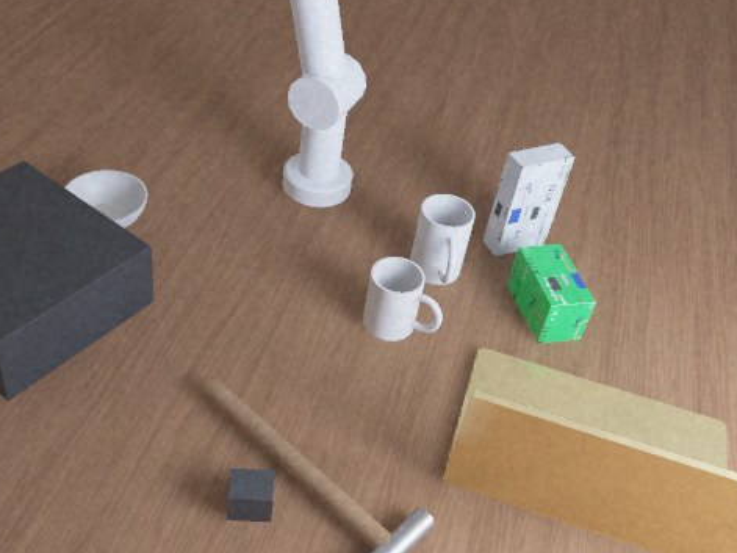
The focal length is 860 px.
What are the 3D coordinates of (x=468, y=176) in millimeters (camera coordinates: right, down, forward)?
(163, -164, 1414)

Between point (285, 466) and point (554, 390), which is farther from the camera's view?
point (554, 390)

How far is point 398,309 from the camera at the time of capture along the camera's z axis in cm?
108.5

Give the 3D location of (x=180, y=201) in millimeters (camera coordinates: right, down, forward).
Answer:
(-281, -112, 1274)

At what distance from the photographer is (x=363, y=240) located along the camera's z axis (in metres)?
1.263

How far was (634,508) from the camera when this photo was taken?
2.906 feet

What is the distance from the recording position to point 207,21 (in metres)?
1.688

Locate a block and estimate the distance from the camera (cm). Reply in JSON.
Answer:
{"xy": [251, 495], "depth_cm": 88.3}

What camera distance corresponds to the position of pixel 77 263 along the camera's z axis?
101.2cm

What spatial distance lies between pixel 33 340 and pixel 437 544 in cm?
49.8

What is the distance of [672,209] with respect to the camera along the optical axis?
4.655 feet

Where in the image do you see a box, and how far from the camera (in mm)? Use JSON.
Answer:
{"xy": [528, 198], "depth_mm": 1215}

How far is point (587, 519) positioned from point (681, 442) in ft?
0.626

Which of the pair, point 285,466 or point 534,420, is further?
point 285,466

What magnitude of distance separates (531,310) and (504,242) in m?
0.136

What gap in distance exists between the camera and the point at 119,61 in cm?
153.7

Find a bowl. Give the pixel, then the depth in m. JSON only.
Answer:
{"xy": [111, 195], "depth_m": 1.244}

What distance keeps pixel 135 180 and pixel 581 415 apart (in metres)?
0.690

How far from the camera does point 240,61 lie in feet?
5.213
